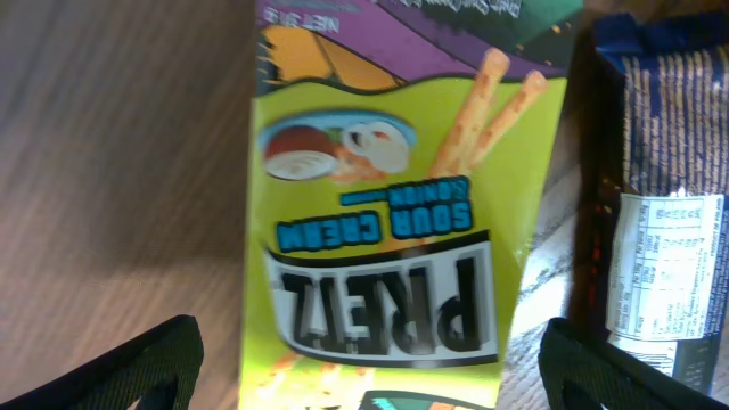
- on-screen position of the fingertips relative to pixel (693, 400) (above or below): above
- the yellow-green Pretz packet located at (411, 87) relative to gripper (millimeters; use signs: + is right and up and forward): 12, 58, 25
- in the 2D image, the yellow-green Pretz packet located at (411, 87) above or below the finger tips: above
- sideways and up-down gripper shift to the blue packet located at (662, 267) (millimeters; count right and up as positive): 81, 13
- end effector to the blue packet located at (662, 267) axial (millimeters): 12
